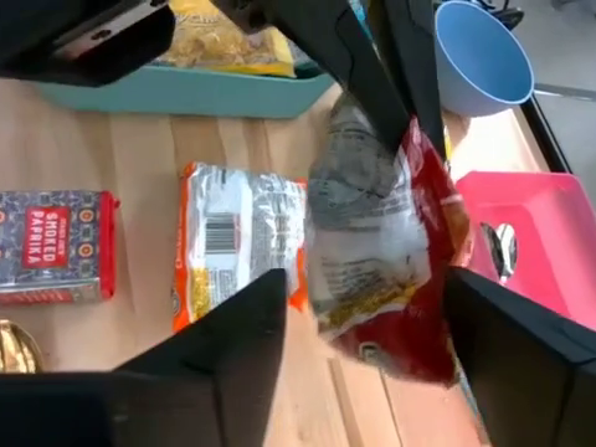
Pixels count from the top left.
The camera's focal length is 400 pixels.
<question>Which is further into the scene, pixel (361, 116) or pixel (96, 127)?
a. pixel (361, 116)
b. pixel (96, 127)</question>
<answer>b.</answer>
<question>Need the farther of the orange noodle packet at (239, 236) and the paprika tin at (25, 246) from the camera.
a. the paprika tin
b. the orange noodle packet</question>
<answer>b.</answer>
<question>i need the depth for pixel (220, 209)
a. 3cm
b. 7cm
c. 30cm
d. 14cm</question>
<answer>c.</answer>
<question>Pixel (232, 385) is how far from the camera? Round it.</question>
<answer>7cm</answer>
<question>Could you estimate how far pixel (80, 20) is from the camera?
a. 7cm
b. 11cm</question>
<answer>b.</answer>
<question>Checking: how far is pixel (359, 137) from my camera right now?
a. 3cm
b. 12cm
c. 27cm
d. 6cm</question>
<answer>b.</answer>
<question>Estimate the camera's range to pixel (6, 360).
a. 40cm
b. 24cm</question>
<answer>b.</answer>
